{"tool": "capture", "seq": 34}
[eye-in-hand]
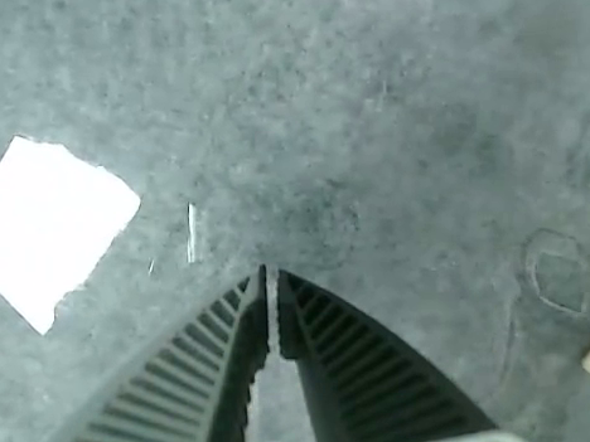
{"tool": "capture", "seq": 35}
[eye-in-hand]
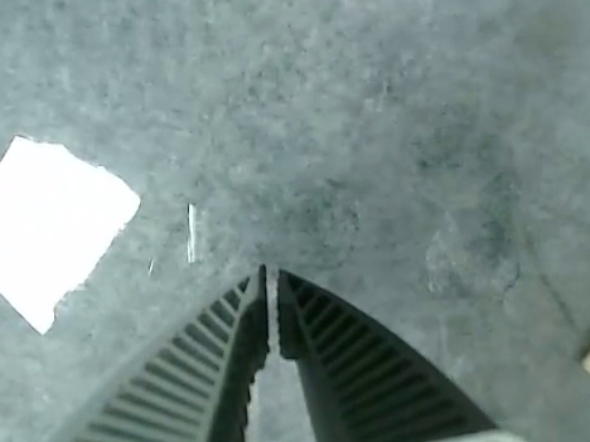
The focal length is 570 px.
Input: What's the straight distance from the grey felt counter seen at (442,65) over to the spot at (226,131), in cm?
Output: 5.5 centimeters
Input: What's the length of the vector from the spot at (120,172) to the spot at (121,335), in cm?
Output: 4.2 centimeters
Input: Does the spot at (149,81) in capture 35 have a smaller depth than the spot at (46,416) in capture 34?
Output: yes
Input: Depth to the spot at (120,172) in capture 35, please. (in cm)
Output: 13.9 centimeters
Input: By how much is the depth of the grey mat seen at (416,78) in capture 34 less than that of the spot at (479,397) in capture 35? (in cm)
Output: 2.4 centimeters
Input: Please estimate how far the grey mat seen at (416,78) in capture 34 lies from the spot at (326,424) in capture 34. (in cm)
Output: 8.6 centimeters
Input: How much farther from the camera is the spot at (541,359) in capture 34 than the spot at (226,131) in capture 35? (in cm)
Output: 2.2 centimeters
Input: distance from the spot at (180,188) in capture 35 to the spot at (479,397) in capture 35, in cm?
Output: 10.1 centimeters
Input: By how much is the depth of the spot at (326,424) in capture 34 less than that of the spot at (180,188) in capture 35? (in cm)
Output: 5.1 centimeters
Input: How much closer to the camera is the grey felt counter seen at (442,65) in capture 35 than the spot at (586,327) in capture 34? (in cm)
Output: 2.1 centimeters
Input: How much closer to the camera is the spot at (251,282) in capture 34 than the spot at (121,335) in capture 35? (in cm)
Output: 2.8 centimeters
